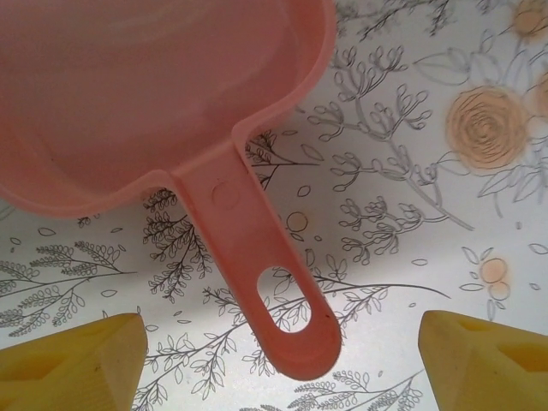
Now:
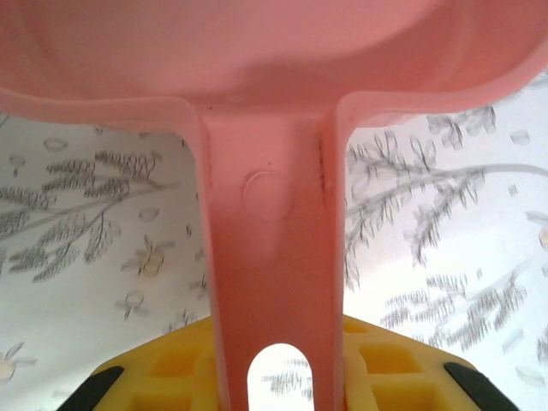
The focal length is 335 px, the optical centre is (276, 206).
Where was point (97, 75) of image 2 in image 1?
[85, 187]
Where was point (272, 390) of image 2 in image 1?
out of view
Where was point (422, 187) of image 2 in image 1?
[333, 295]
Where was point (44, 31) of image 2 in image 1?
[52, 153]
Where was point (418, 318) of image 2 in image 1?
[324, 406]
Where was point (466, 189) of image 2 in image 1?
[371, 300]
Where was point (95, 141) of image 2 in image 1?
[76, 232]
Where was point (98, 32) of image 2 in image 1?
[91, 155]
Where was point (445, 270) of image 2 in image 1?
[350, 366]
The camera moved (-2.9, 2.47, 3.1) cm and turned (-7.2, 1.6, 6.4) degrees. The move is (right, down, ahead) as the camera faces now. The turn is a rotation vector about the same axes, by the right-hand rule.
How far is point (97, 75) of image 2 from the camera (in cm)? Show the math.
In image 1: (85, 187)
Lens distortion: small
Corrected for the turn = (85, 187) rotated by (7.2, -1.6, -6.4) degrees = (67, 166)
Disparity in y = 166 - 75 = 91 px
Pixels from centre = 166 - 206 = -40 px
Depth = (focal length * move down - pixels from centre * move ahead) / disparity = (335 * 2.47 - (-40) * 3.1) / 91 = (827.45 - (-124)) / 91 = 951.45 / 91 = 10.5 cm
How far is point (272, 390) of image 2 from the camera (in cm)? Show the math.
In image 1: out of view, so can't triangulate
Depth by eye ≈ 12.6 cm
